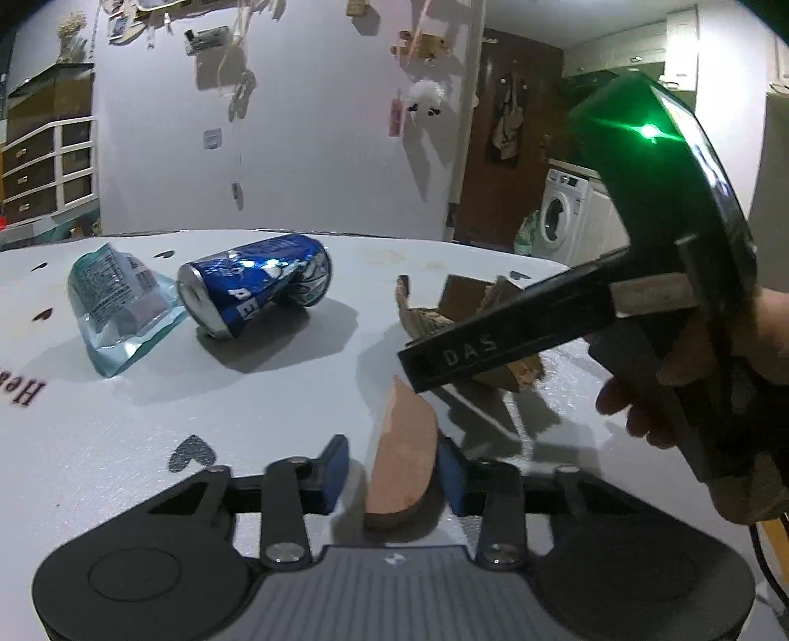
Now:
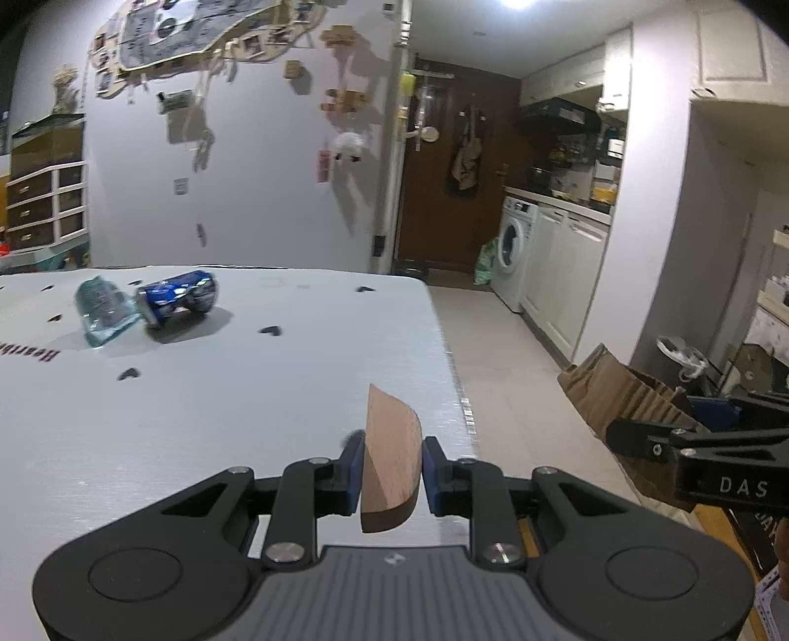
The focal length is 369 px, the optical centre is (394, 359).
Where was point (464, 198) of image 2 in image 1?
[504, 168]
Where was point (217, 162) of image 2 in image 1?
[258, 111]
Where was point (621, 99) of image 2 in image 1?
[686, 79]
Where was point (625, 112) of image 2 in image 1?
[692, 94]
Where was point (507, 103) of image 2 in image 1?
[550, 73]
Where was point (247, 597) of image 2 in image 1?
on the gripper
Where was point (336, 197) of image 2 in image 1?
[407, 156]
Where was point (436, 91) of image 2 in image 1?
hidden
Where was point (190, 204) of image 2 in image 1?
[224, 159]
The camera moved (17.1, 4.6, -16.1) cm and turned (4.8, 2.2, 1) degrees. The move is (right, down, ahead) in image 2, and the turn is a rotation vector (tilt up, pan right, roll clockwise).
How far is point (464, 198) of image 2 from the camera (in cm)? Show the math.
In image 1: (504, 168)
Lens distortion: too large to triangulate
Estimated depth ~ 296.0 cm
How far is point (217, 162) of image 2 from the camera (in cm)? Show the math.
In image 1: (258, 111)
Lens distortion: too large to triangulate
Estimated depth ~ 96.1 cm
